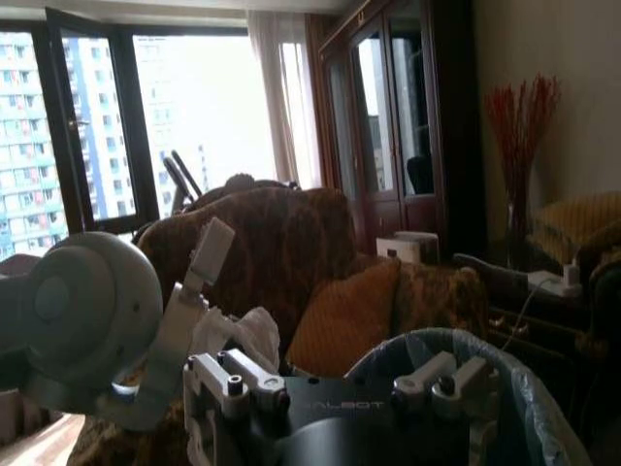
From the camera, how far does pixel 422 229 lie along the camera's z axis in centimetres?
242.7

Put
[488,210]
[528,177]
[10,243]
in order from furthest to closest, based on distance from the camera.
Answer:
[10,243], [488,210], [528,177]

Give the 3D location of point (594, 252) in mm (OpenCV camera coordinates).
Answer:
(1101, 41, 1234)

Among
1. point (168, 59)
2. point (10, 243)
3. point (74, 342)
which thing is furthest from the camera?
point (168, 59)

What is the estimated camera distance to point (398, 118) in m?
2.60

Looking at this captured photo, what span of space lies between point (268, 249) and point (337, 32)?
234.4 centimetres

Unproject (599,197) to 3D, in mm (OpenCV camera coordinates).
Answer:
(1387, -151, 1529)

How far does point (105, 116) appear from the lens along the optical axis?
292.9 centimetres

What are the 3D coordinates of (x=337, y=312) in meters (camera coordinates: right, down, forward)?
(0.089, 0.213, 1.229)

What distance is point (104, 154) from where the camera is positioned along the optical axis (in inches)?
115.30

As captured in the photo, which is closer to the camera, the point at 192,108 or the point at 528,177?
the point at 528,177

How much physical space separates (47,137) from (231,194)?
2.38m

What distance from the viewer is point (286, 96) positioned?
11.452ft

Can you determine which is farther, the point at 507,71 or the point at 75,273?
the point at 507,71

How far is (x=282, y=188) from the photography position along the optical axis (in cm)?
150.8

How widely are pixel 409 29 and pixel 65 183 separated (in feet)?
9.95

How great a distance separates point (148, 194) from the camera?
3.14 meters

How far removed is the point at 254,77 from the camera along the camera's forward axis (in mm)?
3468

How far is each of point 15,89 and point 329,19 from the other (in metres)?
3.03

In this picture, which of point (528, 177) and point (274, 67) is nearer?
point (528, 177)

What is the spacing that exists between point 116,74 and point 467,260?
3.27m

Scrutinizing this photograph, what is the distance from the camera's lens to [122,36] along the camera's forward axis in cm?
300.2

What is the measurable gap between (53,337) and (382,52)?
283.0 centimetres
